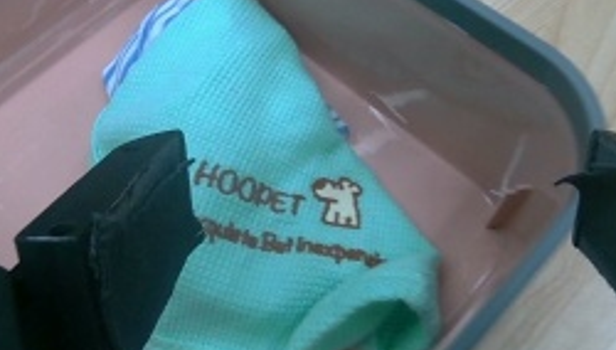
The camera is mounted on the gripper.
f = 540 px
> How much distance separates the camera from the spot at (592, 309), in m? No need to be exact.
I'd estimate 0.20 metres.
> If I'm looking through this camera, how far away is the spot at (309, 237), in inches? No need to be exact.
It's roughly 8 inches from the lens.
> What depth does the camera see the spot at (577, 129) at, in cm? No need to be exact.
15 centimetres from the camera.
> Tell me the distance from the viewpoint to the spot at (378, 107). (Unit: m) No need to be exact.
Estimated at 0.24 metres.
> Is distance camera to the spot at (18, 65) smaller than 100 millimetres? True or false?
False.
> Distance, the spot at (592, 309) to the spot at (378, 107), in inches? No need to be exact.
About 5 inches, straight-line.
